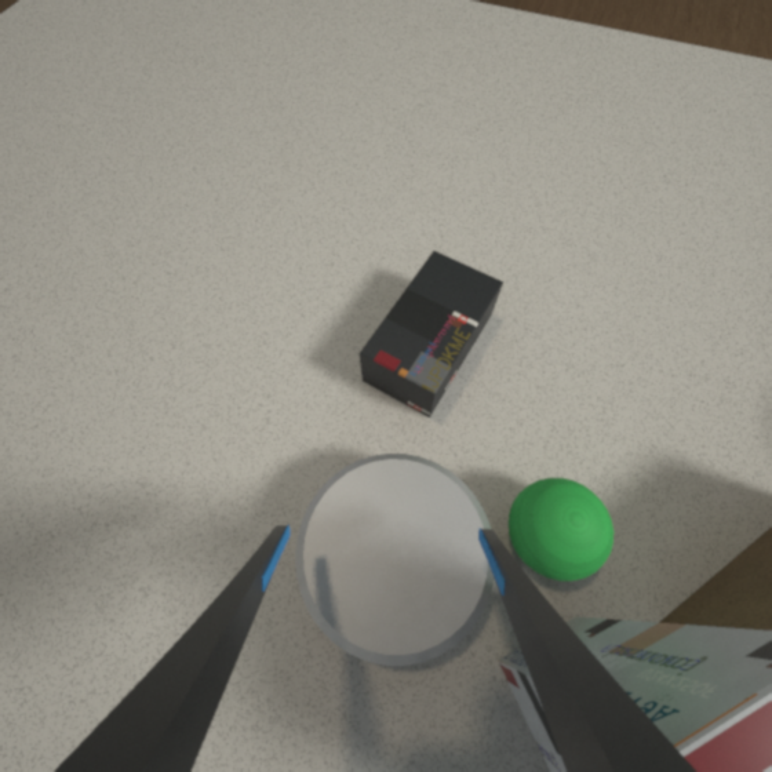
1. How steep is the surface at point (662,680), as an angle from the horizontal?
approx. 90 deg
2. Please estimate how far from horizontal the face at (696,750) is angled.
approx. 1 deg
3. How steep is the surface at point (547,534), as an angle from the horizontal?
approx. 35 deg
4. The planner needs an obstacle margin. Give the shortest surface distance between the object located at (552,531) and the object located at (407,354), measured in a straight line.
approx. 0.060 m
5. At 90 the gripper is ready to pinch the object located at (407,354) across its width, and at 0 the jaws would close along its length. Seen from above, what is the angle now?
approx. 60 deg
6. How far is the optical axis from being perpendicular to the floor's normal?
approx. 64 deg
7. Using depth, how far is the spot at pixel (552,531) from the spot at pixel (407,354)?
approx. 0.105 m
